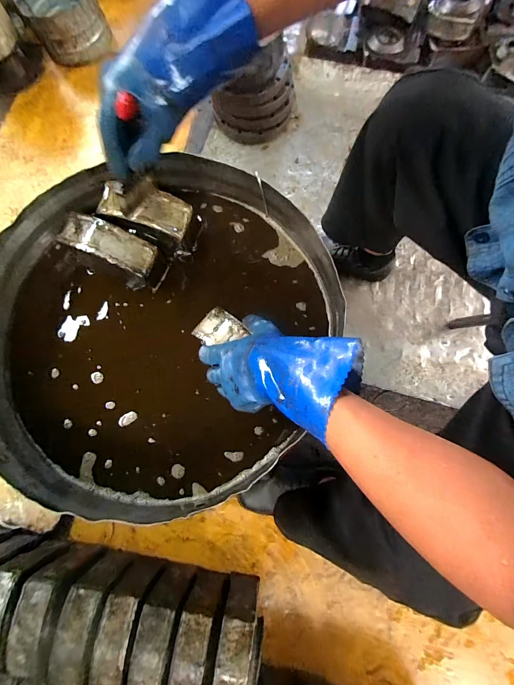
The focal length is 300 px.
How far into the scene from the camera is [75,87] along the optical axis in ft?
3.753

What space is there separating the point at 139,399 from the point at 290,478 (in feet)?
1.297

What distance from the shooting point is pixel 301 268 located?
1.816 feet

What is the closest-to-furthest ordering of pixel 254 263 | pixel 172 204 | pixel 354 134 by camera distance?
pixel 172 204
pixel 254 263
pixel 354 134

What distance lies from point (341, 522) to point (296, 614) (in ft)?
1.825

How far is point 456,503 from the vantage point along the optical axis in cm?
21.3

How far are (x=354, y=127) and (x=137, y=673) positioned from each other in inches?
59.23

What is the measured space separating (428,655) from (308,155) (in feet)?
4.661

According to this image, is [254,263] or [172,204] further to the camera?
[254,263]

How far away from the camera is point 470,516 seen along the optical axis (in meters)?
0.206

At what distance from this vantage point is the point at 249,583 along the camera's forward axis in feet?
2.367

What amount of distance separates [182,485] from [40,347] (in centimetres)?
35.0

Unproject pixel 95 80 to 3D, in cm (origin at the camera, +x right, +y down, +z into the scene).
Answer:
(-60.7, -98.6, 110.2)

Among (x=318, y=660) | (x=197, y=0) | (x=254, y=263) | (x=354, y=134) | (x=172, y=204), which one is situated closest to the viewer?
(x=197, y=0)

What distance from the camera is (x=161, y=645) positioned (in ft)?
1.880

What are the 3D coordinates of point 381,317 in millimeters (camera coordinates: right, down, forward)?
(350, -73, 829)

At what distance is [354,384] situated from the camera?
32.7 cm

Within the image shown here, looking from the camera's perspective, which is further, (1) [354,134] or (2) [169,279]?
(1) [354,134]

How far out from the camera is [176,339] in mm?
534

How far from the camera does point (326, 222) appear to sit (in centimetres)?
66.7

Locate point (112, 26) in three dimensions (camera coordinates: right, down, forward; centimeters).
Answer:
(-59.7, -131.3, 120.4)

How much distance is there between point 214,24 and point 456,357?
85.9 cm

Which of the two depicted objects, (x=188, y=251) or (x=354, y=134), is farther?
(x=354, y=134)
